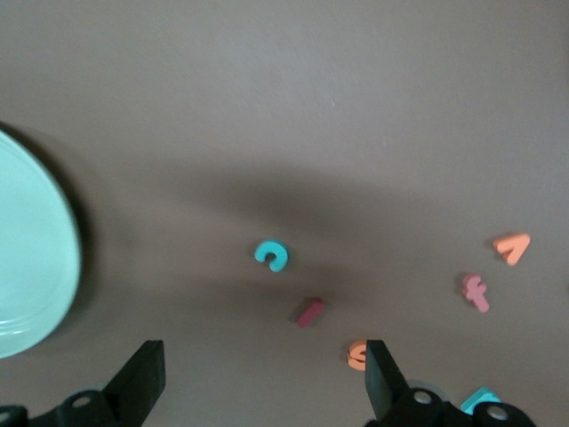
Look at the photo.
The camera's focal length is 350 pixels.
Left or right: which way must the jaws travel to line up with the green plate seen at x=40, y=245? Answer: Left
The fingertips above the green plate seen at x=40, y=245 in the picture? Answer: No
